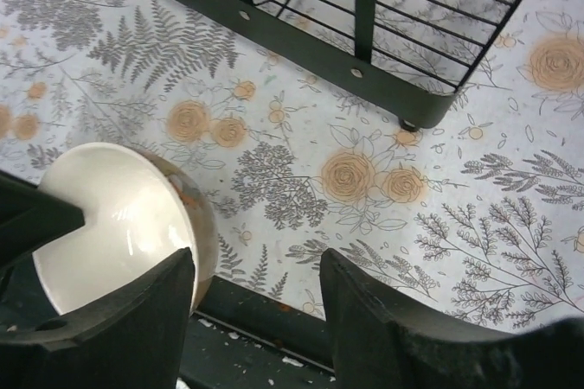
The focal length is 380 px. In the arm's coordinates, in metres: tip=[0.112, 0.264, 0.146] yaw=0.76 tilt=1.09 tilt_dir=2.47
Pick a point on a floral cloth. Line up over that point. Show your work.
Floral cloth: at (469, 207)
Going straight down, the gripper lands at: (305, 270)
Gap right in the picture ~ 0.118 m
Gap up in the picture ~ 0.044 m
Picture right, in the arm's axes = (cos(yaw), sin(yaw)) = (cos(0.76), sin(0.76)) = (0.725, 0.689)
Picture up, in the arm's axes = (-sin(yaw), cos(yaw)) = (-0.689, 0.725)
Move = gap right * picture right + gap up * picture up = 0.118 * (0.725, 0.689) + 0.044 * (-0.689, 0.725) = (0.055, 0.113) m
Target = tip + move = (0.112, 0.264) + (0.055, 0.113) = (0.167, 0.377) m
Distance to move = sqrt(0.055**2 + 0.113**2) = 0.126 m
Already lined up (within 0.02 m)? 0.126 >= 0.02, so no
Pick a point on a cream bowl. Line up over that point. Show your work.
Cream bowl: at (148, 213)
Going straight down, the gripper lands at: (305, 270)
Gap right in the picture ~ -0.090 m
Gap up in the picture ~ 0.034 m
Picture right, in the arm's axes = (cos(yaw), sin(yaw)) = (cos(0.76), sin(0.76)) = (0.725, 0.689)
Picture up, in the arm's axes = (-sin(yaw), cos(yaw)) = (-0.689, 0.725)
Move = gap right * picture right + gap up * picture up = -0.090 * (0.725, 0.689) + 0.034 * (-0.689, 0.725) = (-0.089, -0.037) m
Target = tip + move = (0.112, 0.264) + (-0.089, -0.037) = (0.023, 0.227) m
Distance to move = sqrt((-0.089)**2 + (-0.037)**2) = 0.096 m
Already lined up (within 0.02 m)? 0.096 >= 0.02, so no
